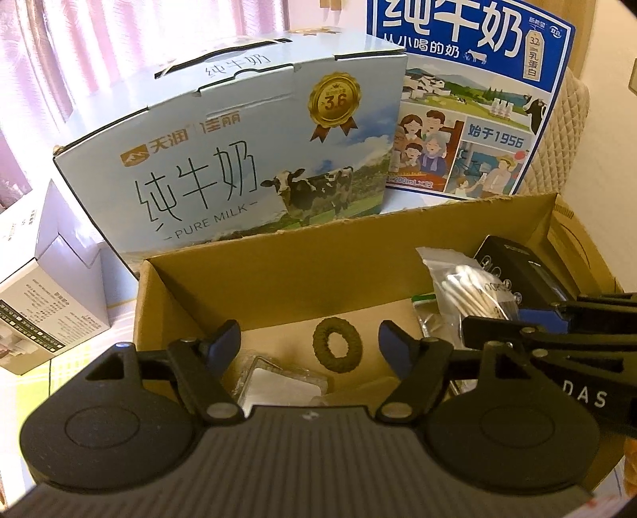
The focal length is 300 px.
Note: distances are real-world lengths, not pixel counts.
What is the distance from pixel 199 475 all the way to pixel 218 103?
185 millimetres

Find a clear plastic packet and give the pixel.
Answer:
(279, 379)

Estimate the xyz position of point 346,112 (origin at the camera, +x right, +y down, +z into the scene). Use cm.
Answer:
(2.8, -11.1, 21.4)

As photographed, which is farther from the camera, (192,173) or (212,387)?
(192,173)

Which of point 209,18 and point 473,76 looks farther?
point 209,18

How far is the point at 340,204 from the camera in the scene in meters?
0.295

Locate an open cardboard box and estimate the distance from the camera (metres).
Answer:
[279,271], 0.195 metres

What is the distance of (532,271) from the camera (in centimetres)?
18.6

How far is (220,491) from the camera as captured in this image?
1.44 inches

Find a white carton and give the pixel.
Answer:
(48, 303)

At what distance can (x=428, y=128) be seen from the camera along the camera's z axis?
11.57 inches

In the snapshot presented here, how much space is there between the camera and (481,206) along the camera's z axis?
185 mm

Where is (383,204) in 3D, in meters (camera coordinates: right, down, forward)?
(0.090, -0.062, 0.359)

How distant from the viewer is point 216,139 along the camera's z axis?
0.180 m

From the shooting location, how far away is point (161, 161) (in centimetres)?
17.0

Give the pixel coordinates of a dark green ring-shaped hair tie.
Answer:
(337, 350)

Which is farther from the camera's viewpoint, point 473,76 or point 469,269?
point 473,76

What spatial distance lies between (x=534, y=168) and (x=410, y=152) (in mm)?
359

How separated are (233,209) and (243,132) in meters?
0.067

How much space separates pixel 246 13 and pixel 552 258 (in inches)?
42.97

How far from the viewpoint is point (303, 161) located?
23.1 centimetres
